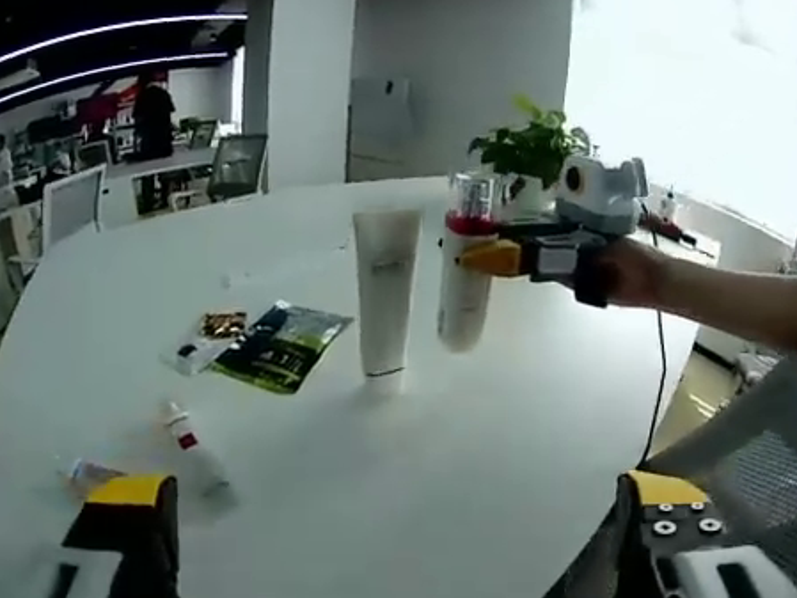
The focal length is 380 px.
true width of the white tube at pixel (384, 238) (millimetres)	44
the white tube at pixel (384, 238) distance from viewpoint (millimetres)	291
